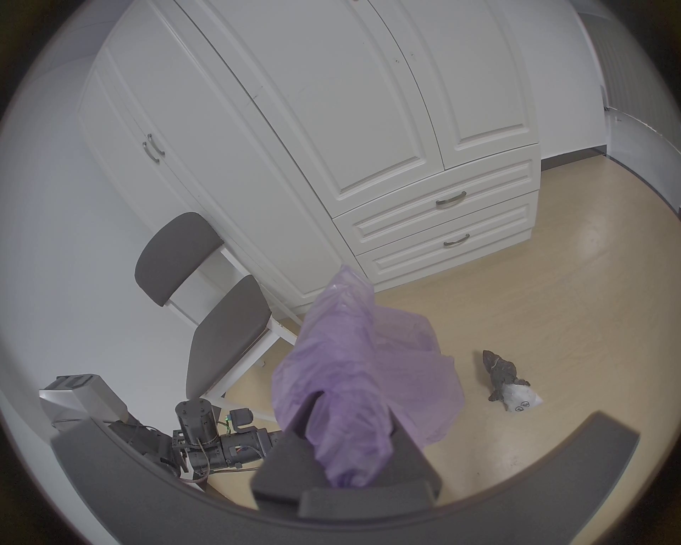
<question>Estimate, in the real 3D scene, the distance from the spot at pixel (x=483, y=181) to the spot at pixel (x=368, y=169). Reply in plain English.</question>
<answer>Around 15.3 in.</answer>
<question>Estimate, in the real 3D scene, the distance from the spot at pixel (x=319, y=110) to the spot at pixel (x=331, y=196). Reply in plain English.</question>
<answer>Around 10.0 in.</answer>
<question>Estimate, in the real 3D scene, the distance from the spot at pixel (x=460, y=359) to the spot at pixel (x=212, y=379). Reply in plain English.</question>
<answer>Around 29.6 in.</answer>
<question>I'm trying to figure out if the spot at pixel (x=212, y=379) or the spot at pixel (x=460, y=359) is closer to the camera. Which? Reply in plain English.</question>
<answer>The spot at pixel (x=212, y=379) is nearer.</answer>
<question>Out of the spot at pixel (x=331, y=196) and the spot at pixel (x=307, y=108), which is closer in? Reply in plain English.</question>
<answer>The spot at pixel (x=307, y=108) is the nearer one.</answer>
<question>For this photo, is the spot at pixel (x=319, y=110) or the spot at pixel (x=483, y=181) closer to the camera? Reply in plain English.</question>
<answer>The nearer one is the spot at pixel (x=319, y=110).</answer>
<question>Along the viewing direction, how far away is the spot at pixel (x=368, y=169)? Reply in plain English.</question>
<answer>About 19.4 in.</answer>
